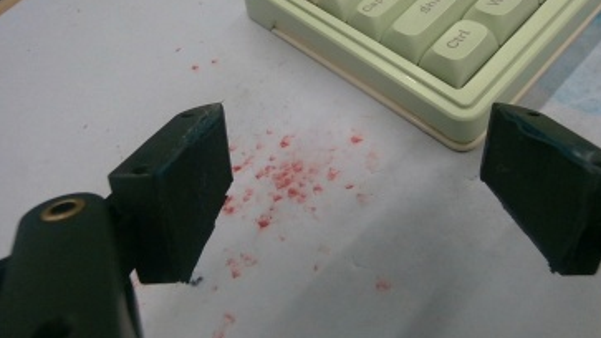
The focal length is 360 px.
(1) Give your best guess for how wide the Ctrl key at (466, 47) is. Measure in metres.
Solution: 0.023m
